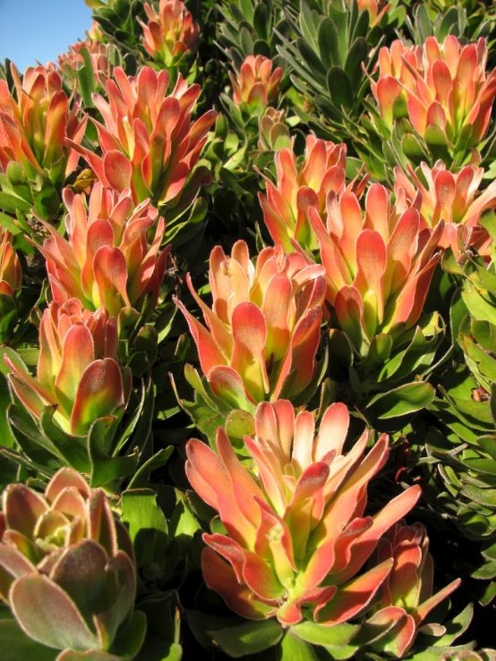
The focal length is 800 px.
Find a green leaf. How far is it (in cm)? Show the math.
Location: (145, 525)
Edges: (136, 489), (154, 562)
Size in pixels = √((154 - 136)² + (562 - 489)²) = 75 px
Real size ≈ 3.3 cm
Depth = focal length · real size / size in pixels = 800 · 3.3 / 75 = 35.2 cm
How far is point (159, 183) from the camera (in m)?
0.528
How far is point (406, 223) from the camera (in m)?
0.419
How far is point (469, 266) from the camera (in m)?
0.471
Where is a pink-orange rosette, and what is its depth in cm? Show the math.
Location: (294, 518)
Edges: (272, 403), (317, 622)
Size in pixels = √((317 - 272)² + (622 - 403)²) = 224 px
Real size ≈ 9.4 cm
Depth = focal length · real size / size in pixels = 800 · 9.4 / 224 = 33.6 cm
